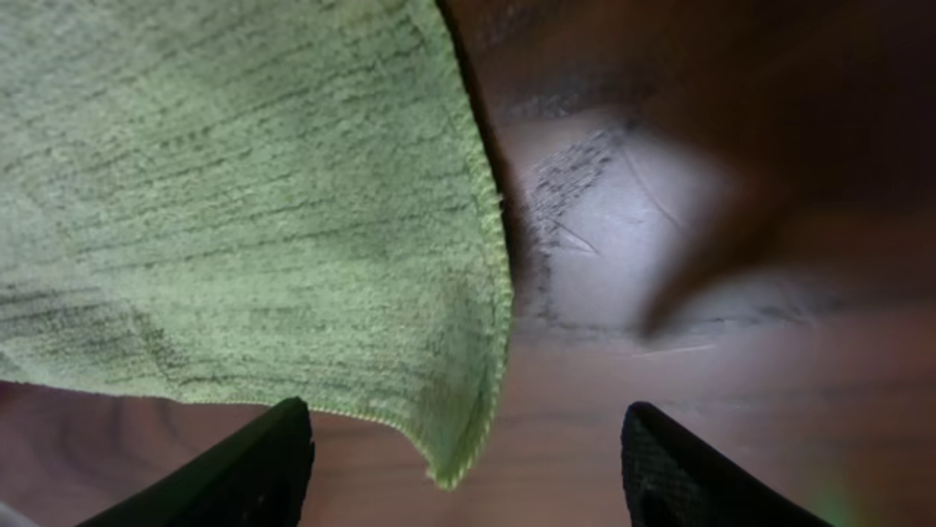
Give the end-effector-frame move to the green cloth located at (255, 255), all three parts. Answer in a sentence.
The move that takes the tool tip to the green cloth, in its own frame, is 2.2 in to the left, 0.8 in up and 1.8 in forward.
